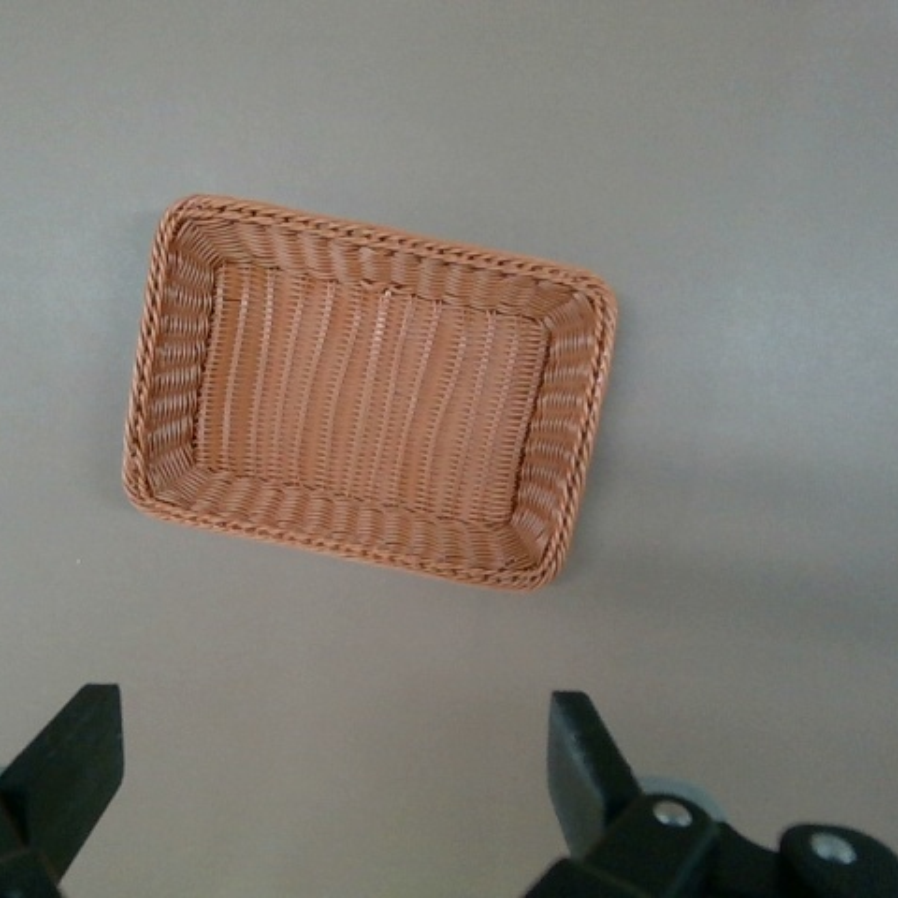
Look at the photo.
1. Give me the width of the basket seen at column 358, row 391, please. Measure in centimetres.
I'd put it at 24.4 centimetres.
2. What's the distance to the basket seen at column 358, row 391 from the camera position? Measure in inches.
Approximately 23.5 inches.
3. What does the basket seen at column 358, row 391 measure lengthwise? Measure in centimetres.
I'd say 34.4 centimetres.
